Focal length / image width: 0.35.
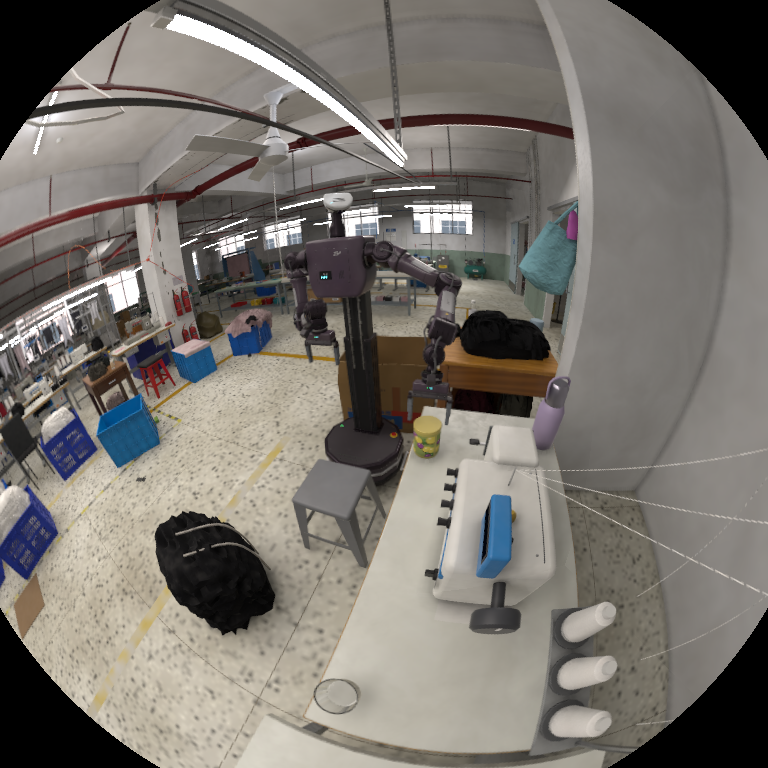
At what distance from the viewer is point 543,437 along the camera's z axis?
0.825 meters

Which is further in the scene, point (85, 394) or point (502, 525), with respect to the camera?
point (85, 394)

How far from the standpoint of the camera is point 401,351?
7.898ft

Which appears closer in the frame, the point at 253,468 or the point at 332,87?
the point at 332,87

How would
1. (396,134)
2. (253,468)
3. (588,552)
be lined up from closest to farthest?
(588,552) → (396,134) → (253,468)

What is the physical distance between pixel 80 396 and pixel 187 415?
420.4 cm

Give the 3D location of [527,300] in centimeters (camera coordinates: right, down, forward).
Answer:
(343.0, -199.6, 556.2)

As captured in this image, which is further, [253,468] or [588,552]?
[253,468]

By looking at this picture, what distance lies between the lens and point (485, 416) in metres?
1.060

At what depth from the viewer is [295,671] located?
649 mm

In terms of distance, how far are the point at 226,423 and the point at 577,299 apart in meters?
2.902

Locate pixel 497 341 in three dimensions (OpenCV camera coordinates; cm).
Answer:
(68.4, -25.6, 150.2)

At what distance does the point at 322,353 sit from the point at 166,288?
339.8 centimetres

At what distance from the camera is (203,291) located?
12426 millimetres

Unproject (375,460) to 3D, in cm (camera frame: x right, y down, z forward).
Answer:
(-5.0, 45.2, 153.8)

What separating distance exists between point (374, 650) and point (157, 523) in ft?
6.214

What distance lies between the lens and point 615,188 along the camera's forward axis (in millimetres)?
605

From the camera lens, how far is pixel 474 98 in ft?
7.314

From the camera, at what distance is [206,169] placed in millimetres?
3558

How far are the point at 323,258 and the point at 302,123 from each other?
185.87 inches

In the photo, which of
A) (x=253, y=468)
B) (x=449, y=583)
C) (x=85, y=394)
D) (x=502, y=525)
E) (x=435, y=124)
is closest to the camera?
(x=502, y=525)

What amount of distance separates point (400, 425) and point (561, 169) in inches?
173.63

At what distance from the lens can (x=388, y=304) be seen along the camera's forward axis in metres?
5.018
